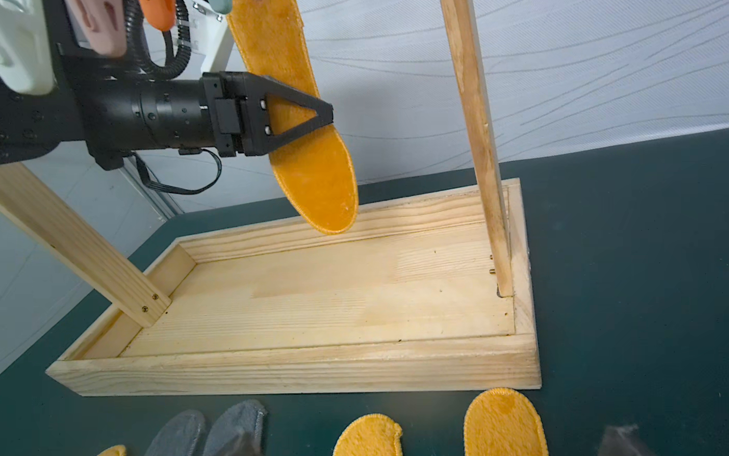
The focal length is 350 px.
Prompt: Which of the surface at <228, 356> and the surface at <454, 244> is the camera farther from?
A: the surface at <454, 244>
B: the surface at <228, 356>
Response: A

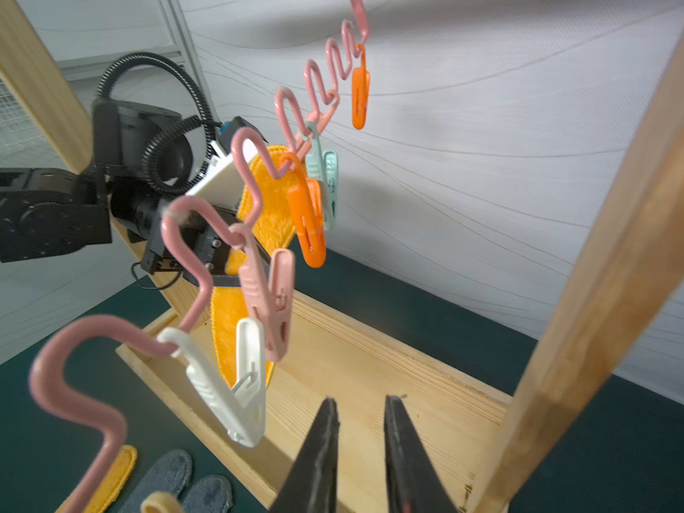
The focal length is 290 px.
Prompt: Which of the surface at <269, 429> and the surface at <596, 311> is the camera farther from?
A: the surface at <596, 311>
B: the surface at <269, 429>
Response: B

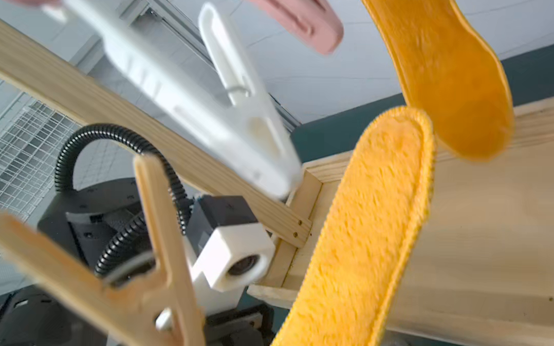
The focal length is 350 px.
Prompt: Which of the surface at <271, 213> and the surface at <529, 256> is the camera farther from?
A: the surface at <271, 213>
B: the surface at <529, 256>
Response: A

